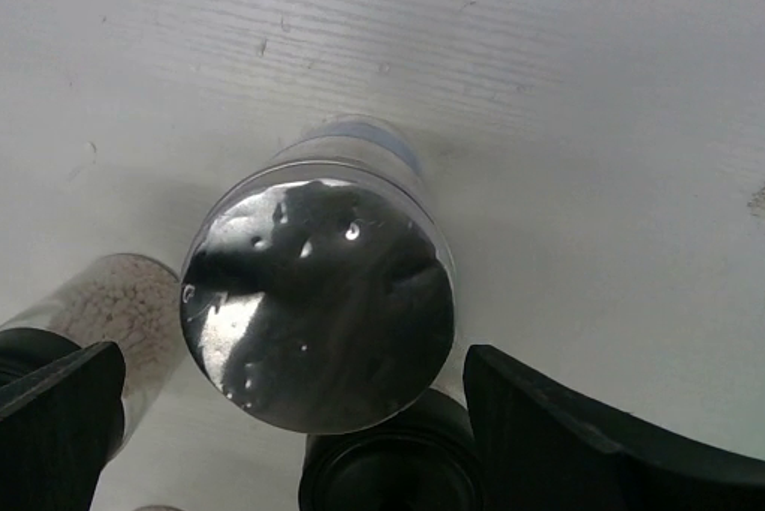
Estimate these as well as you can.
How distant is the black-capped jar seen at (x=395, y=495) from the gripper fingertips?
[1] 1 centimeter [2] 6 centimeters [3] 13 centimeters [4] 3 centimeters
2
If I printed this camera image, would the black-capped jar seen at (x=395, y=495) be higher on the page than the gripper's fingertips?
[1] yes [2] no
2
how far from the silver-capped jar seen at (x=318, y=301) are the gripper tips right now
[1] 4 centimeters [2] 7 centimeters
1
